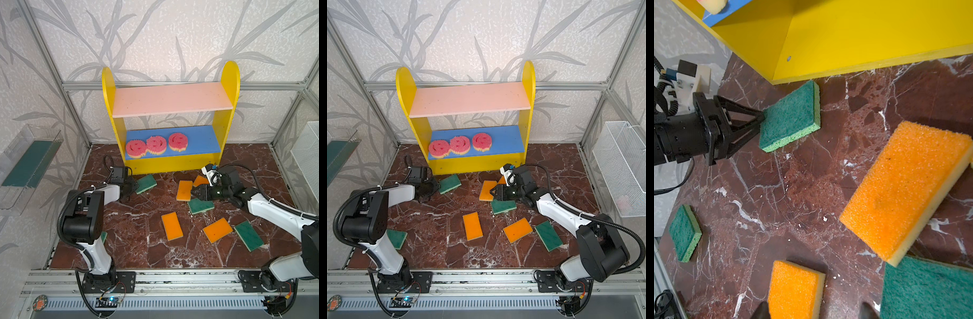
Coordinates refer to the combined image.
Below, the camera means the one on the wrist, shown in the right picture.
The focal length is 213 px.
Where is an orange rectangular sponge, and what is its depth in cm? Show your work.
Location: (906, 192)
Endpoints: (874, 162), (938, 206)
Span in pixels = sqrt((938 - 874)^2 + (206 - 162)^2) = 78 px
True span ≈ 7.0 cm
Depth = focal length * true span / span in pixels = 213 * 7.0 / 78 = 19.1 cm
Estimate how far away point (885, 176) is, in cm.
21.0
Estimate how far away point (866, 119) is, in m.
0.27
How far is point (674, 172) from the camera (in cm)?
63.0
